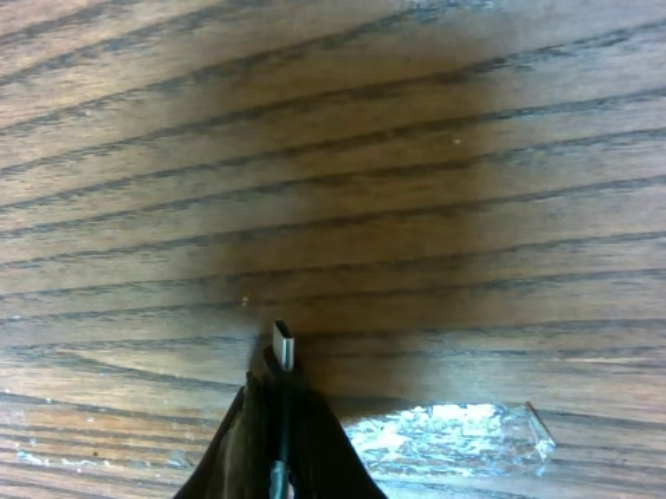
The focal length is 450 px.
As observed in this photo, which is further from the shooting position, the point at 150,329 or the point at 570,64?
the point at 150,329

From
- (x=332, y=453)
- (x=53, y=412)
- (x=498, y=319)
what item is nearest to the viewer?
(x=332, y=453)

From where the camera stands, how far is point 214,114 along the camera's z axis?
0.266ft

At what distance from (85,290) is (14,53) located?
0.164 ft

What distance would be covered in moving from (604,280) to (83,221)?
10.1 cm

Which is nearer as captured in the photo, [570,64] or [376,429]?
[570,64]

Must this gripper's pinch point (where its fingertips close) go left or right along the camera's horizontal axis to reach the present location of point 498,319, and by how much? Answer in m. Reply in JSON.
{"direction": "right", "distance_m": 0.039}

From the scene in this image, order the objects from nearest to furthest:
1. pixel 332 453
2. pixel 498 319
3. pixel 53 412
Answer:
pixel 332 453
pixel 498 319
pixel 53 412

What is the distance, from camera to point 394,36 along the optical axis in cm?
7.4

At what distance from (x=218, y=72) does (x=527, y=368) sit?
80 millimetres

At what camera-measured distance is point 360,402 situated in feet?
0.317

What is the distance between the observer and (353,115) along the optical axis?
7.8cm

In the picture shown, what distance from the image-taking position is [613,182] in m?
0.078

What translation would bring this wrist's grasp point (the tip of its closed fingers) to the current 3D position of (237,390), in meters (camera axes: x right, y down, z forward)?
(-0.013, -0.003, 0.005)

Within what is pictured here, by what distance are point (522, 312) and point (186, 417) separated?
77mm

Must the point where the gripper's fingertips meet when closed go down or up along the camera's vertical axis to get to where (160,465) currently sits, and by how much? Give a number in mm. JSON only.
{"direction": "down", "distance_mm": 20}

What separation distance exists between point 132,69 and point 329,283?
55mm

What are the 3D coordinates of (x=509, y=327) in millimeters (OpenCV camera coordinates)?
(33, 15, 88)

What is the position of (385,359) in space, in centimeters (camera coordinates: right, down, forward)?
(1.0, 2.2, 9.3)

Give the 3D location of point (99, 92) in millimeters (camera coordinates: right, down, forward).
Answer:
(-45, -30, 82)

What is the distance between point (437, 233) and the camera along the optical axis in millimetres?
83

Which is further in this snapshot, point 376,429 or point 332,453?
point 376,429

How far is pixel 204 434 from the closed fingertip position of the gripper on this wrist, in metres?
0.026

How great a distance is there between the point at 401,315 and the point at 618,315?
0.125ft

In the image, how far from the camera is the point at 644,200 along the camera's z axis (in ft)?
0.256

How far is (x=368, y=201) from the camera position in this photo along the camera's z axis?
0.083 metres

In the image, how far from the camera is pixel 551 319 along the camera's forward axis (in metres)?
0.086
